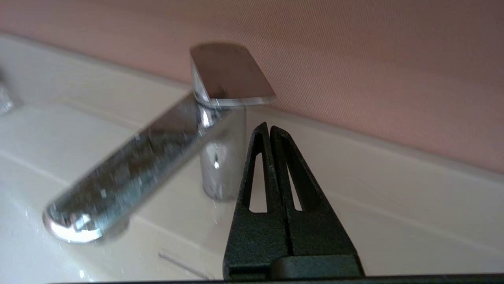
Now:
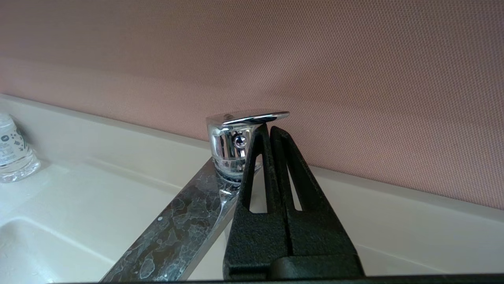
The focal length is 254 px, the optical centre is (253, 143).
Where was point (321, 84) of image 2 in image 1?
[308, 25]
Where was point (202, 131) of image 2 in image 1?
[185, 74]
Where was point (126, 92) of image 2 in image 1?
[107, 26]
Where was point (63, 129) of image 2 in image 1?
[38, 65]
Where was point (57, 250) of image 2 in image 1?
[32, 184]
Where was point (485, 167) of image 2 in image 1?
[450, 118]
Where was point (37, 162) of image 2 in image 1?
[10, 102]
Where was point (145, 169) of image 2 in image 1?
[126, 112]
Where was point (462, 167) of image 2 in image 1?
[430, 117]
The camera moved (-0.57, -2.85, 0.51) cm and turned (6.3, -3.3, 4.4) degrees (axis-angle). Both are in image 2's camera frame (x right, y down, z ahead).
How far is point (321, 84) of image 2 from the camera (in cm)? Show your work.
Match in image 1: (308, 25)
Lens distortion: small
Corrected for the turn = (308, 25) rotated by (-6.3, 3.3, -4.4) degrees = (313, 52)
Shift in y = 52 − 84 = -32 px
Pixels from centre = 52 − 143 = -91 px
Depth = (focal length × move down − pixels from centre × move ahead) ÷ shift = (254 × (-2.85) − (-91) × 0.51) ÷ (-32) = (-723.9 − (-46.41)) ÷ (-32) = -677.49 ÷ (-32) = 21.2 cm
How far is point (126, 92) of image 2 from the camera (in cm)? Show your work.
Match in image 1: (107, 26)
Lens distortion: small
Corrected for the turn = (107, 26) rotated by (-6.3, 3.3, -4.4) degrees = (124, 71)
Shift in y = 71 − 92 = -21 px
Pixels from centre = 71 − 143 = -72 px
Depth = (focal length × move down − pixels from centre × move ahead) ÷ shift = (254 × (-2.85) − (-72) × 0.51) ÷ (-21) = (-723.9 − (-36.72)) ÷ (-21) = -687.18 ÷ (-21) = 32.7 cm
